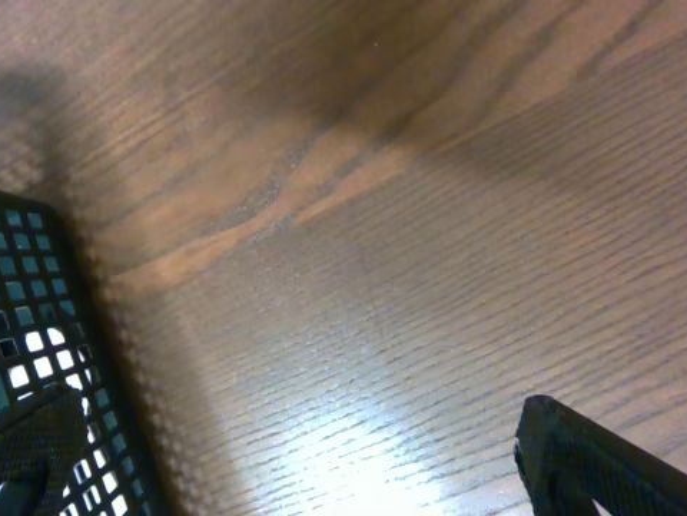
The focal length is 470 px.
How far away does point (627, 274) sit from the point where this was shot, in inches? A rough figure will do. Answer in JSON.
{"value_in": 8}
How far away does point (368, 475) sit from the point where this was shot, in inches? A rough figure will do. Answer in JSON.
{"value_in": 9}
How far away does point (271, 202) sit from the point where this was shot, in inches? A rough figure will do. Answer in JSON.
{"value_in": 9}
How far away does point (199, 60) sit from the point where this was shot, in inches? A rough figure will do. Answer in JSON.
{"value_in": 9}
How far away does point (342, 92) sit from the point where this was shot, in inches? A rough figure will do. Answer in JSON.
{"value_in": 9}
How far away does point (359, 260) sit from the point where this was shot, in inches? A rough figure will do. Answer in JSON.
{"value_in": 9}
